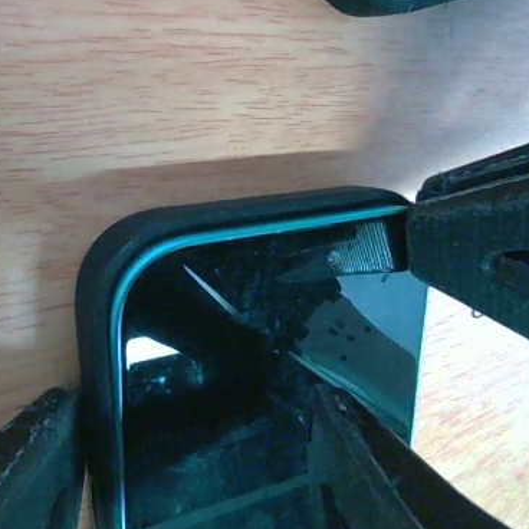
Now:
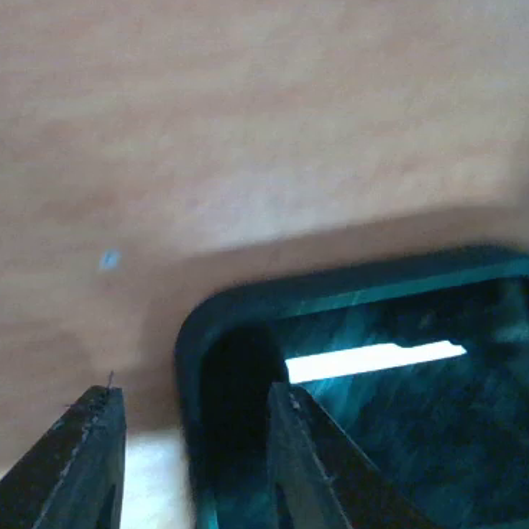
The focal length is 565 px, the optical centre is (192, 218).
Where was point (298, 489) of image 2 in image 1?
on the gripper
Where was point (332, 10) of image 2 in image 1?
[295, 93]
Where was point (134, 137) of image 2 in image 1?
[126, 197]
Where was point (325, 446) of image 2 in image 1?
on the gripper
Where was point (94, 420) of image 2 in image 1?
on the gripper
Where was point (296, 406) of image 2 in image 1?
on the gripper
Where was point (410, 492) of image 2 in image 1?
on the gripper
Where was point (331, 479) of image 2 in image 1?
on the gripper
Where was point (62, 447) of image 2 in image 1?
on the gripper
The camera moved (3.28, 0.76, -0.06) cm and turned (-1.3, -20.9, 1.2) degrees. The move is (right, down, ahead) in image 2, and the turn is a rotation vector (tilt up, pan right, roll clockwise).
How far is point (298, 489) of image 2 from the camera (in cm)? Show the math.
Match in image 1: it moves with the camera, so can't triangulate
Depth by eye: about 8.0 cm
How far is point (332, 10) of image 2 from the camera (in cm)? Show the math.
Match in image 1: (295, 93)
Lens distortion: small
With the camera's turn undone = (295, 93) rotated by (1.3, 20.9, -1.2) degrees = (533, 55)
Disparity in x = 533 - 332 = 201 px
Pixels from centre = 533 - 192 = 341 px
Depth = (focal length * move right - pixels from centre * move ahead) / disparity = (565 * 3.28 - 341 * (-0.06)) / 201 = (1853.2 - (-20.46)) / 201 = 1873.66 / 201 = 9.3 cm
